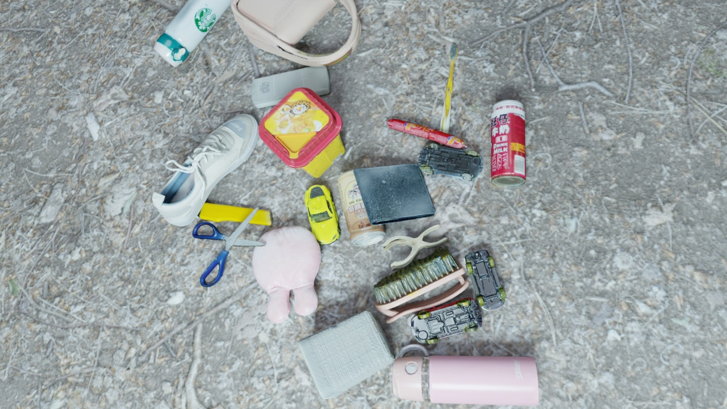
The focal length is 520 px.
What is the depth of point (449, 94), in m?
0.891
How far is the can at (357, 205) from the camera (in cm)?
85.0
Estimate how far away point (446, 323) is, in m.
0.764
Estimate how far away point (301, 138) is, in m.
0.815
